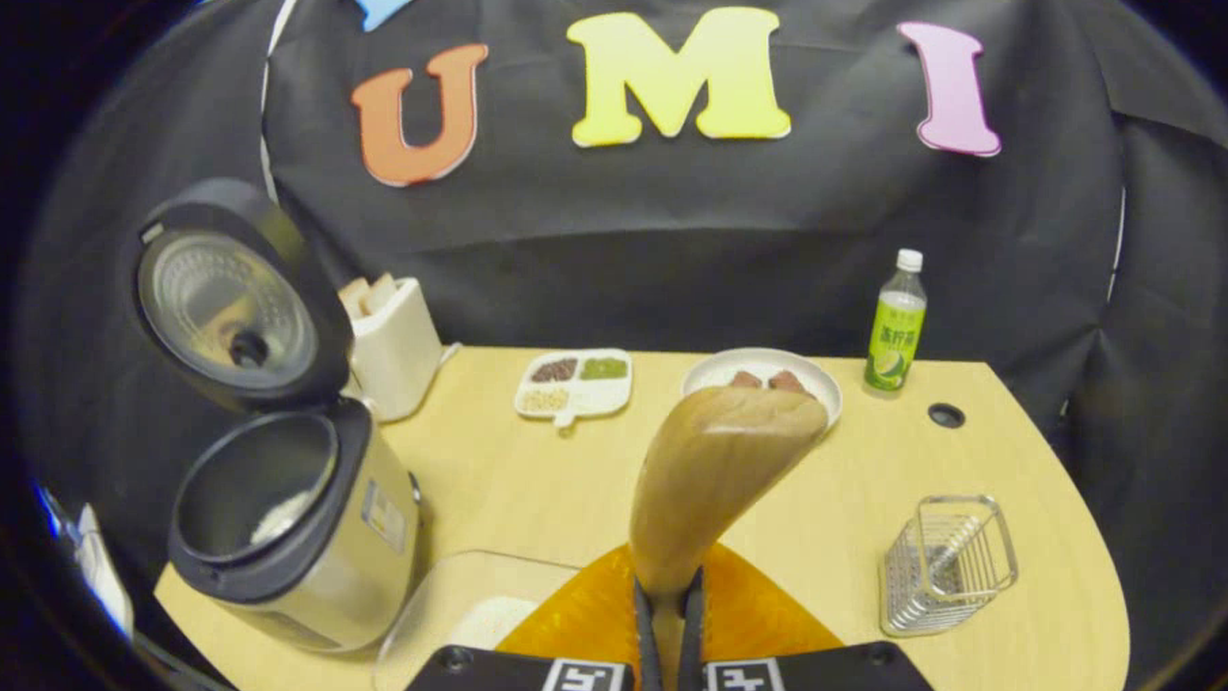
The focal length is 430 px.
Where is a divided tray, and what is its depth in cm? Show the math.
Position in the image: (576, 386)
Edge pixels: (517, 391), (632, 386)
Span in the image = sqrt((632 - 517)^2 + (391 - 386)^2) = 115 px
Real span: about 16.1 cm
Depth = focal length * real span / span in the image = 430 * 16.1 / 115 = 60.2 cm
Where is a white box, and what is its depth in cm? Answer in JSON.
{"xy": [392, 342], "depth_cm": 50.0}
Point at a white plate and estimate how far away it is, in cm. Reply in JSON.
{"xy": [763, 371], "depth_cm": 58.8}
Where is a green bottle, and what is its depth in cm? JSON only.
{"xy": [897, 342], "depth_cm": 47.5}
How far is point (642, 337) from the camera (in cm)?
77.7
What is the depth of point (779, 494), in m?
0.407
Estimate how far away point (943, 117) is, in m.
0.478
